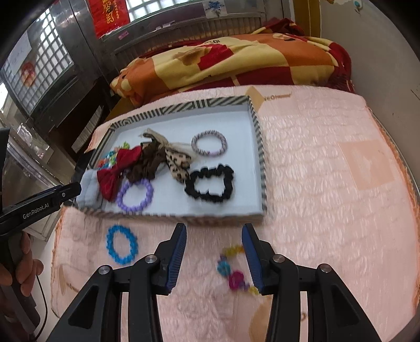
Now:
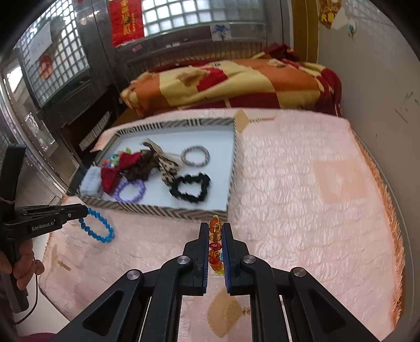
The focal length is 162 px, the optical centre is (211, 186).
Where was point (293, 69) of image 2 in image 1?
[302, 42]
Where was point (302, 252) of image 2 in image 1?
[343, 248]
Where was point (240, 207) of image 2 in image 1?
[273, 203]
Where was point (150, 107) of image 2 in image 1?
[145, 93]
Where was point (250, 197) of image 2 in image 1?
[283, 189]
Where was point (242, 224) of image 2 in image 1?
[279, 223]
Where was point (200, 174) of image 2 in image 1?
[219, 165]
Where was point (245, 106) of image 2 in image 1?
[255, 83]
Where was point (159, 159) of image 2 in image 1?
[166, 152]
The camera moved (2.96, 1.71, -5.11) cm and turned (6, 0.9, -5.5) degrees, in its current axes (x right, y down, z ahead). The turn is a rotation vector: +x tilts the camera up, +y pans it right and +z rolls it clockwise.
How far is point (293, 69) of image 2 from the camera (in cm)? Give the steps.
Match in image 1: (302, 42)
Lens distortion: too large to triangulate
Depth ≈ 32.2 cm
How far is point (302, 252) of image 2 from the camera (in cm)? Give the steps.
Match in image 1: (343, 248)
Lens distortion: too large to triangulate
Depth ≈ 18.9 cm
